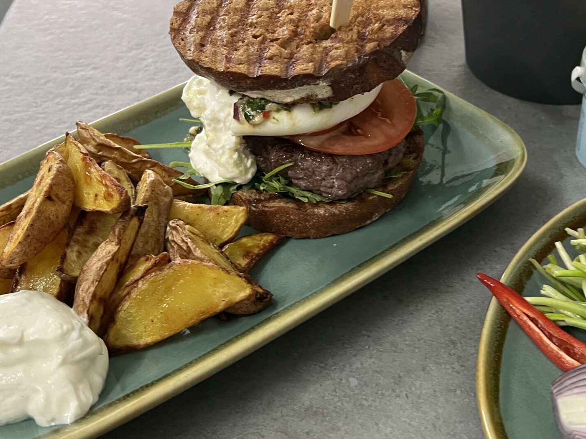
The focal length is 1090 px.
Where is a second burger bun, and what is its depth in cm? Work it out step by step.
Pixel: (295, 29)
Edges: (171, 35), (416, 20)
Span in the image = √((416 - 171)² + (35 - 20)²) = 245 px
Real span ≈ 11.1 cm
Distance = focal length × real span / span in the image = 1090 × 11.1 / 245 = 49.4 cm
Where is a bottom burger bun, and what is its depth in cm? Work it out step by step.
Pixel: (335, 210)
Edges: (247, 222), (416, 176)
Span in the image = √((416 - 247)² + (222 - 176)²) = 175 px
Real span ≈ 8.2 cm
Distance = focal length × real span / span in the image = 1090 × 8.2 / 175 = 51.1 cm
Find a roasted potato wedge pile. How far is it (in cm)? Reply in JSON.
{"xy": [111, 246], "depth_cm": 44.9}
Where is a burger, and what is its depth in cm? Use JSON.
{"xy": [302, 90], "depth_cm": 47.7}
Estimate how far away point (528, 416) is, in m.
0.416
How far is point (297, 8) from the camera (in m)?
0.508
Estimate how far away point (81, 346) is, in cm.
41.7
